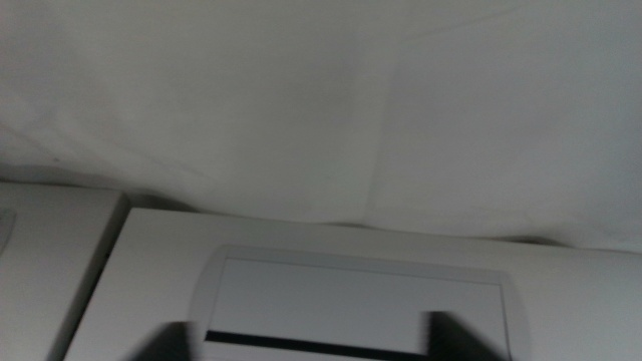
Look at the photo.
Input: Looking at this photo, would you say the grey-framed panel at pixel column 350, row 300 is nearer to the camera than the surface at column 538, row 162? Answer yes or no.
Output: no
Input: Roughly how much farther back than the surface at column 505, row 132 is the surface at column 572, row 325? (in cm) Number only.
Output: 10.2
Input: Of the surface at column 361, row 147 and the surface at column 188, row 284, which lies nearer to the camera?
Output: surface at column 361, row 147
